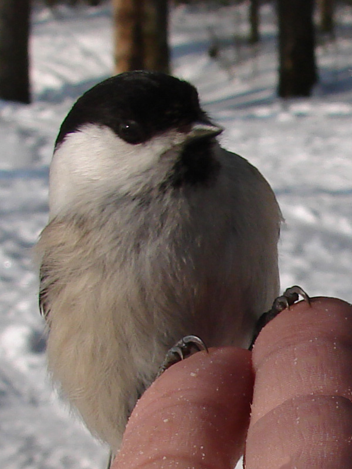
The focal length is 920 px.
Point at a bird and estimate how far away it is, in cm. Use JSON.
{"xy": [148, 243], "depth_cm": 14.9}
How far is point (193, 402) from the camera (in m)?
0.135
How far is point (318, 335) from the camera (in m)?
0.140
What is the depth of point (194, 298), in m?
0.153
